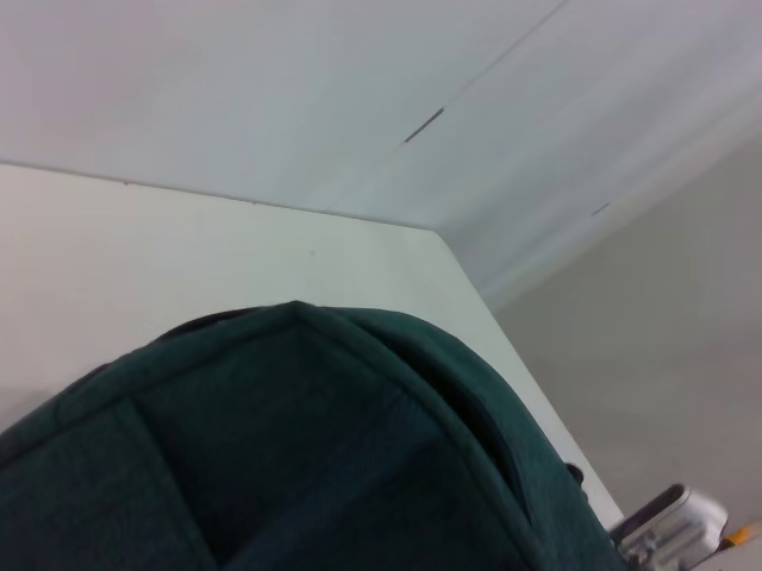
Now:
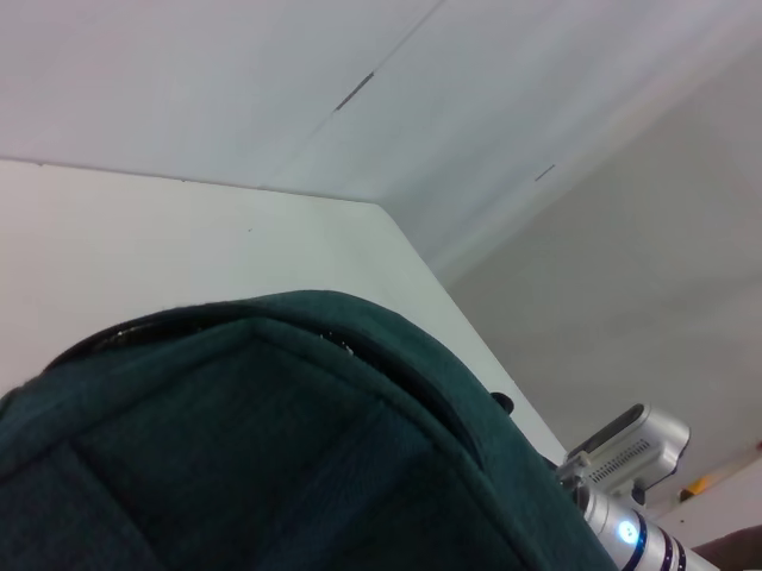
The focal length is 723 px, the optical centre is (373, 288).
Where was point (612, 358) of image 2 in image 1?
[659, 399]
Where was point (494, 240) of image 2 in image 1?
[545, 271]
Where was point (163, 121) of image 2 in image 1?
[243, 147]
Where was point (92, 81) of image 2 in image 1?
[184, 109]
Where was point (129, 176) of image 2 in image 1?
[206, 196]
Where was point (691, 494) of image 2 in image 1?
[731, 543]
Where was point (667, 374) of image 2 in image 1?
[715, 419]
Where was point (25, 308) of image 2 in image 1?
[108, 320]
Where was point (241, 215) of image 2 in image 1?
[305, 238]
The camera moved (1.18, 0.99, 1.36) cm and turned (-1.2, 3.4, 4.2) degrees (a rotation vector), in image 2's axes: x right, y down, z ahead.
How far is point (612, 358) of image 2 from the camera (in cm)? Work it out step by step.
Match in image 1: (659, 399)
Lens distortion: small
With the camera's turn undone = (659, 399) rotated by (1.2, -3.4, -4.2) degrees = (616, 362)
Shift in x = 616 - 612 = 4 px, too small to triangulate
Estimated depth ≈ 165.1 cm
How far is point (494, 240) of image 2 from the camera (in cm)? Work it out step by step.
Match in image 1: (545, 271)
Lens distortion: small
With the camera's turn undone = (545, 271) rotated by (1.2, -3.4, -4.2) degrees = (498, 245)
Shift in y = 245 - 240 = 5 px, too small to triangulate
Estimated depth ≈ 161.5 cm
